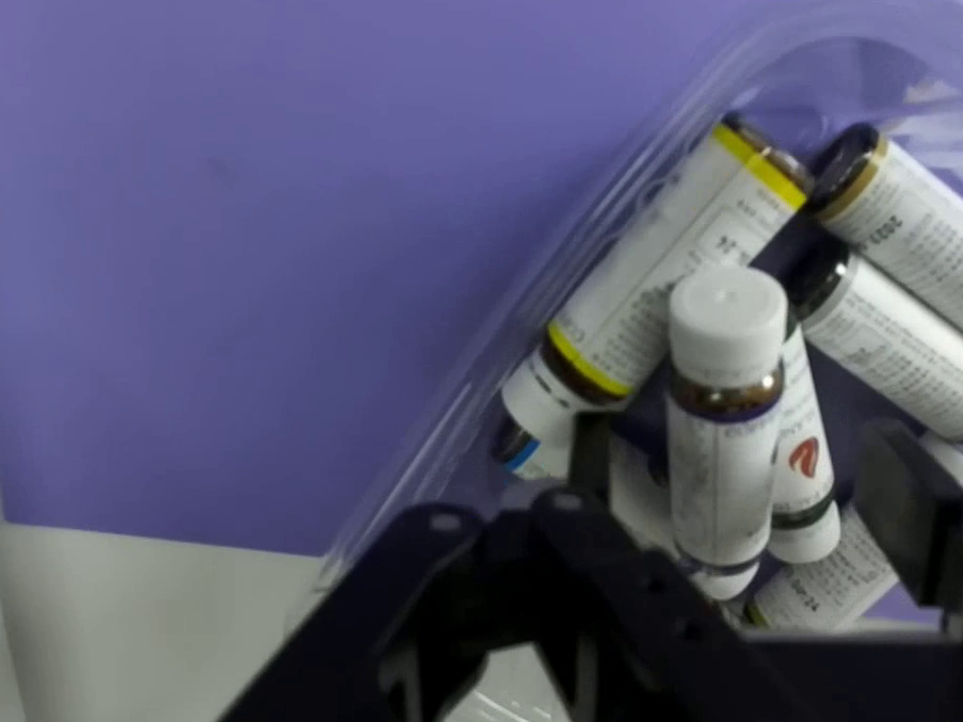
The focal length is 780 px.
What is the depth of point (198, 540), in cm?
23.1
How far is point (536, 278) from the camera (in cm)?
20.4
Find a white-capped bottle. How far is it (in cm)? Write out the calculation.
Position in the image: (870, 324)
Opposite edges: (891, 401), (950, 326)
Size in pixels = √((950 - 891)² + (401 - 326)²) = 95 px
Physical size ≈ 2.3 cm
Depth = focal length × physical size / size in pixels = 780 × 2.3 / 95 = 18.9 cm
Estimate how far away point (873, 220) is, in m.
0.175
